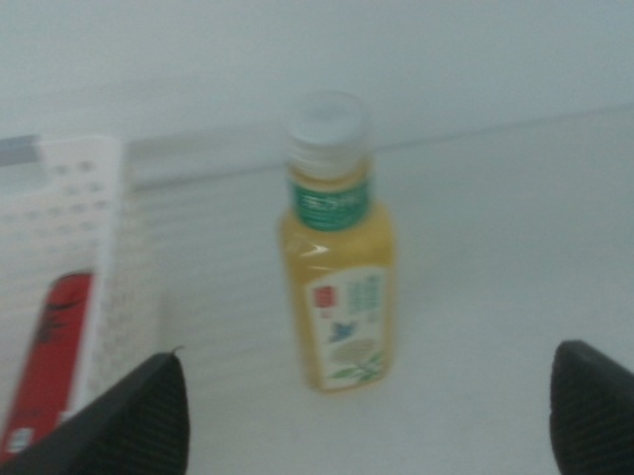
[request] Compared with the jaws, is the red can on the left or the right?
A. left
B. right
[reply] A.
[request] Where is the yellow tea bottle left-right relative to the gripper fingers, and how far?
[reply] Left by 10 millimeters.
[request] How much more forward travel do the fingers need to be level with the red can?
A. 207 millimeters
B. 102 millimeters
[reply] A.
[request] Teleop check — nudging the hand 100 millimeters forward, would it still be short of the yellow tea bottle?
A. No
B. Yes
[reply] B.
